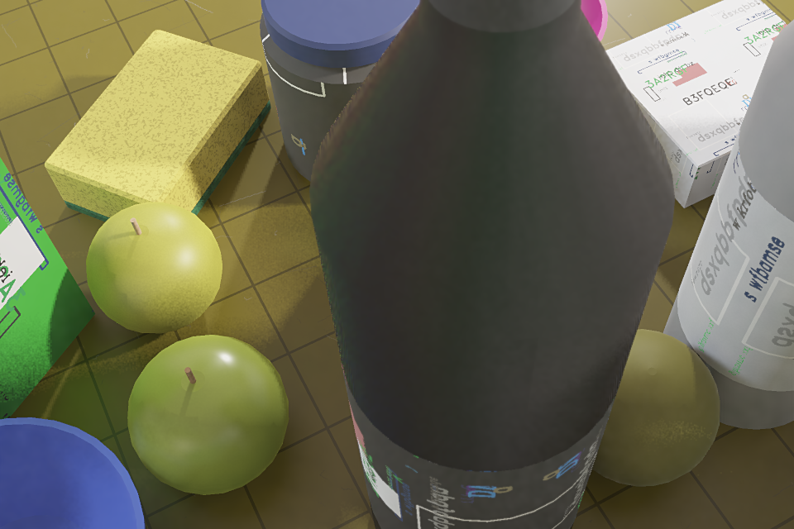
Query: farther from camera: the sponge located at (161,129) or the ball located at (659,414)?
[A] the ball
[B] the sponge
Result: B
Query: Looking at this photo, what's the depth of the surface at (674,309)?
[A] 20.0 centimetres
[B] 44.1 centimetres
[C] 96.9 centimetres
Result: B
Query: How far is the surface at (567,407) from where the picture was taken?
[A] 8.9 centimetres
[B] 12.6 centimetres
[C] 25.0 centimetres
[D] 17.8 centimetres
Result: C
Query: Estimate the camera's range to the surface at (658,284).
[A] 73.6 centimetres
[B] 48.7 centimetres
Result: B
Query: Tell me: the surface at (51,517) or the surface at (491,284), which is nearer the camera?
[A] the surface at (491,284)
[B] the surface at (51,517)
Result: A
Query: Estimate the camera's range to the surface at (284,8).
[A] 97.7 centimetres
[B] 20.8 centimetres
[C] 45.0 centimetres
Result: C
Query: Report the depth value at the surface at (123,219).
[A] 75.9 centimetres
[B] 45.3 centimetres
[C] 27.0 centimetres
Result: B
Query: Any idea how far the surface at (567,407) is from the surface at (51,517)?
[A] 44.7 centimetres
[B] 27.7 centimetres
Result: B
